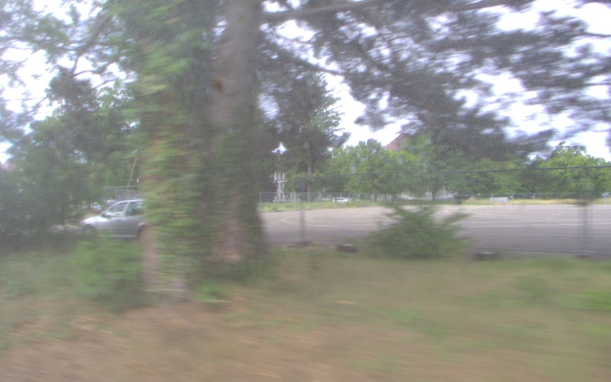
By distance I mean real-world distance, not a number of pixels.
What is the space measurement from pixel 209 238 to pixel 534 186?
686 cm

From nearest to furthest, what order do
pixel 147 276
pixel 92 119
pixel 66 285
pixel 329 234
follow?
pixel 147 276 → pixel 66 285 → pixel 92 119 → pixel 329 234

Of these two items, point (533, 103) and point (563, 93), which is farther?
point (533, 103)

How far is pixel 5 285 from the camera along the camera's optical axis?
6.21 m

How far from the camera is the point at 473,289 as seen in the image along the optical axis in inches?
225

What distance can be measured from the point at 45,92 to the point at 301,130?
22.6 feet

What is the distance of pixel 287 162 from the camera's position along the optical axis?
15760 millimetres

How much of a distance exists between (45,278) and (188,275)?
231 centimetres

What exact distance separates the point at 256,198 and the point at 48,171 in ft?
24.6

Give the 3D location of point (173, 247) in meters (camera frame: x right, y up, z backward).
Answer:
(-1.37, -0.56, -4.73)

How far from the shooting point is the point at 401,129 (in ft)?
43.2

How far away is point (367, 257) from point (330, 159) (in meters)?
5.67

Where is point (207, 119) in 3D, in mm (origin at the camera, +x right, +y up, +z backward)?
(-1139, 802, -5327)

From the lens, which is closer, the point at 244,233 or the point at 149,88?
the point at 149,88

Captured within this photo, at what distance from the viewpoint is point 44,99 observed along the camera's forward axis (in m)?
10.2

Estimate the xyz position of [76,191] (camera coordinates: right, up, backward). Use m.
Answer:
(-6.18, 0.00, -12.10)

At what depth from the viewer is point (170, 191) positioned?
4698mm

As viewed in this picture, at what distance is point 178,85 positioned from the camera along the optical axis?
468cm

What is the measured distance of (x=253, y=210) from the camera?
7111mm

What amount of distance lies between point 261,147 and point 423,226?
6.43 meters

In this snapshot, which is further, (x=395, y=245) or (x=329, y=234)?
(x=329, y=234)

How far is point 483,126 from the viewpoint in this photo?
30.5 feet

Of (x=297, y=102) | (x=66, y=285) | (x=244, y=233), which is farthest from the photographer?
(x=297, y=102)
